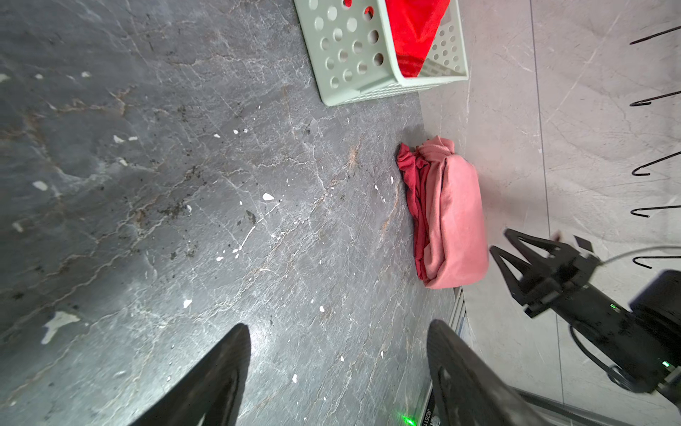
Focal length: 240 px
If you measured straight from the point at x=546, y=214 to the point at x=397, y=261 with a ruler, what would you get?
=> Somewhere around 34.0 cm.
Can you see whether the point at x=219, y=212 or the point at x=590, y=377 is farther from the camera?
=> I think the point at x=590, y=377.
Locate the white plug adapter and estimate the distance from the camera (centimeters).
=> I can't find the white plug adapter in this picture.
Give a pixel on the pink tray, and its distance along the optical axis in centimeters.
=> This image doesn't seem to have a pink tray in it.
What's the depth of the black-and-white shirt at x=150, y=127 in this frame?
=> I can't spot any black-and-white shirt.
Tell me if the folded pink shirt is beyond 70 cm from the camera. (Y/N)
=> N
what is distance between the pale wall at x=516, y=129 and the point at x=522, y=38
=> They're about 13.8 cm apart.
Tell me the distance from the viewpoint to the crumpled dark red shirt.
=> About 35.8 cm from the camera.
